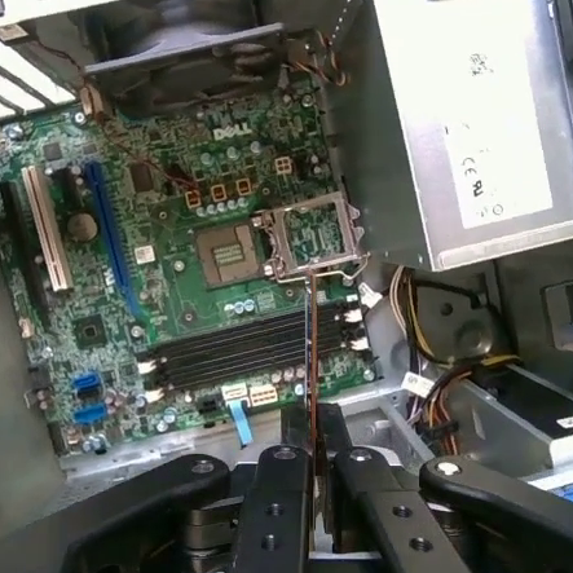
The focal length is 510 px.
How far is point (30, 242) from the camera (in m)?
0.355
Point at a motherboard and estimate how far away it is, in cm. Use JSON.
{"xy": [161, 241], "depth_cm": 36.3}
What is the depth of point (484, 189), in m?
0.228
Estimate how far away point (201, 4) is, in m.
0.217
